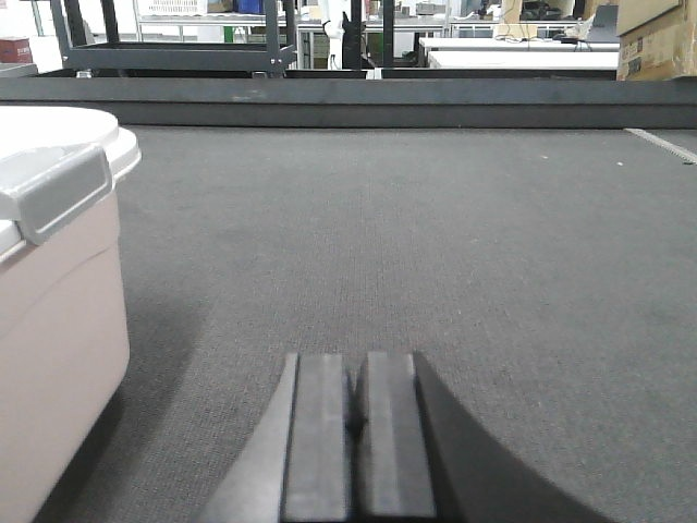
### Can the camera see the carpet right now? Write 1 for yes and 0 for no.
1

